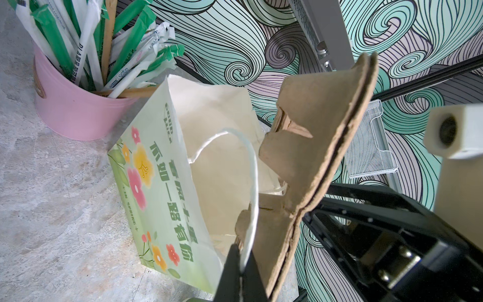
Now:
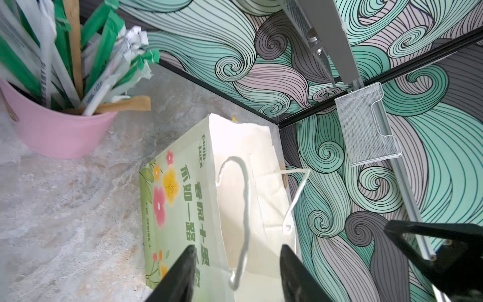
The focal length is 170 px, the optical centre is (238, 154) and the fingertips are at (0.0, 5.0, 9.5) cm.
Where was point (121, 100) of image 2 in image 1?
[146, 86]
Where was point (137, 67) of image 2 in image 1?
[165, 58]
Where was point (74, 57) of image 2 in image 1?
[105, 44]
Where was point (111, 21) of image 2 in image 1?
[144, 14]
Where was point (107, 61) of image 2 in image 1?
[134, 51]
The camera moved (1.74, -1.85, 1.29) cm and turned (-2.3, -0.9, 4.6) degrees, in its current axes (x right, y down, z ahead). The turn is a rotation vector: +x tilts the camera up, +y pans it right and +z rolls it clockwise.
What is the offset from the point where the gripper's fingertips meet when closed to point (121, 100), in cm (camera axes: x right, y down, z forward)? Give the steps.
Match in image 1: (146, 86)
Lens distortion: small
Without the rotation = (146, 86) rotated by (2.3, 0.9, -4.6) degrees = (143, 86)
Parallax in x = 143 − 121 = 22 px
Pixels from centre = 143 − 238 = -95 px
Depth = (focal length × move right − pixels from centre × move ahead) / parallax = (170 × 1.74 − (-95) × 1.29) / 22 = (295.8 − (-122.55)) / 22 = 418.35 / 22 = 19.0 cm
Right of the camera ≈ -13.1 cm
Down from the camera ≈ -5.7 cm
From the fingertips = (right, down, depth) − fingertips = (-13.1, -5.7, 19.0) − (0.0, 5.0, 9.5) = (-13.1, -10.7, 9.5) cm
Between the fingers? no
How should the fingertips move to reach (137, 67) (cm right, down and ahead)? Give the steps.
Match in image 1: (165, 58)
Lens distortion: small
Without the rotation = (165, 58) rotated by (2.3, 0.9, -4.6) degrees = (159, 56)
Parallax in x = 159 − 137 = 22 px
Pixels from centre = 159 − 238 = -79 px
Depth = (focal length × move right − pixels from centre × move ahead) / parallax = (170 × 1.74 − (-79) × 1.29) / 22 = (295.8 − (-101.91)) / 22 = 397.71 / 22 = 18.1 cm
Right of the camera ≈ -10.7 cm
Down from the camera ≈ -8.7 cm
From the fingertips = (right, down, depth) − fingertips = (-10.7, -8.7, 18.1) − (0.0, 5.0, 9.5) = (-10.7, -13.7, 8.6) cm
Between the fingers? no
